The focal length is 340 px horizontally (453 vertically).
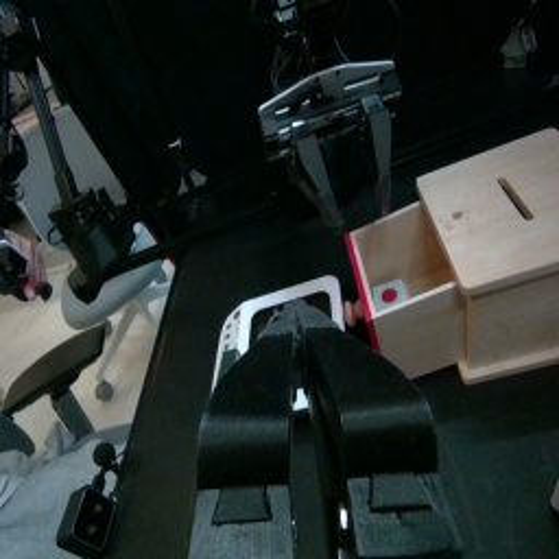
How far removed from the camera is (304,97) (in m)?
0.330

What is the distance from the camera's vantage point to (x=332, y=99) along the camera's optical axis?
0.331 m

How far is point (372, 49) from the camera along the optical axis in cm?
73.5

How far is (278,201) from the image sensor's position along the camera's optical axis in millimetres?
697

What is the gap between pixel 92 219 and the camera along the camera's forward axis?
0.637 m

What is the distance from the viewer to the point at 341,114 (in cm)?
33.1

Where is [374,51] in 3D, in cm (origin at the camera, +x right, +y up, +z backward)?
(20.1, 36.7, -73.7)

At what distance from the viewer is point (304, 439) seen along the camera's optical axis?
1.226 feet

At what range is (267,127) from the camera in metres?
0.332

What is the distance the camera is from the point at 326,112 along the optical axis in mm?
329
